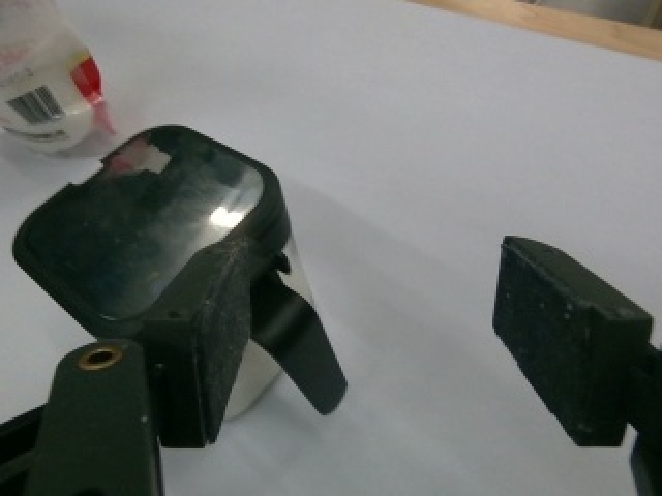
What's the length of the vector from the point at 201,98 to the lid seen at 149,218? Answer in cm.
22.4 cm
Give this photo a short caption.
Gripper near a dark-lidded container
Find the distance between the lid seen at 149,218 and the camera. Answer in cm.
14.7 cm
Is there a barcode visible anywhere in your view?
Yes, there is a barcode on the package at the upper left.
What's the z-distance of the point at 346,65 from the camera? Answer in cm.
34.4 cm
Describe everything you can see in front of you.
Two dark gripper fingers reach in from the bottom of the view over a pale, smooth surface. On the left is a light-coloured container with a shiny, dark-edged lid and a black lever or handle sticking out from it. Behind it, at the upper left, is a plastic-looking package, and a strip of light wood runs along the top right.
